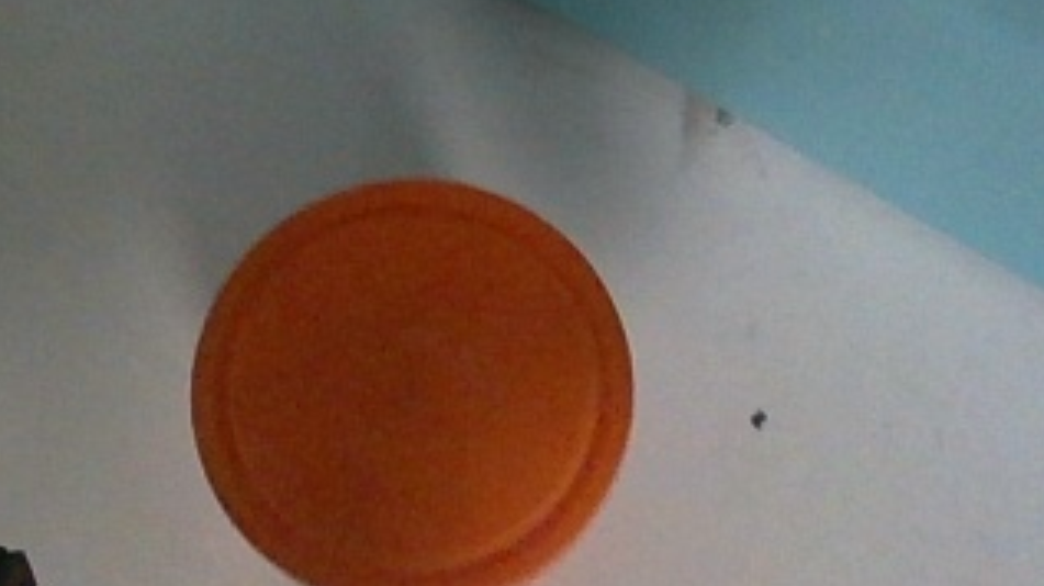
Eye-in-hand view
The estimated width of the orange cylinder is 0.048 m.
